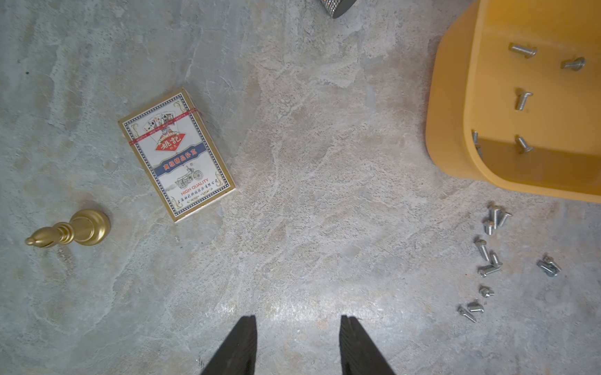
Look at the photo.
From where this photo was taken, how far away is the point at (44, 310)?
A) 20.1cm B) 84.0cm C) 41.1cm
A) 20.1cm
At what distance from the camera does the point at (194, 210) appear?
A) 30.7cm B) 19.3cm
B) 19.3cm
How much depth separates the point at (340, 11) from the point at (538, 263)?
A) 2.5cm B) 4.1cm
B) 4.1cm
Find the distance between the point at (358, 106) and the camera.
A) 44.8cm B) 15.5cm C) 22.1cm D) 31.4cm
C) 22.1cm
distance camera the point at (41, 213)
A) 19.7cm B) 40.5cm
A) 19.7cm
Report the depth value at the point at (123, 371).
A) 20.9cm B) 12.2cm
A) 20.9cm
Distance between the point at (194, 210) and the point at (340, 11) please
A) 20.3cm B) 10.1cm C) 5.1cm D) 2.5cm
A) 20.3cm
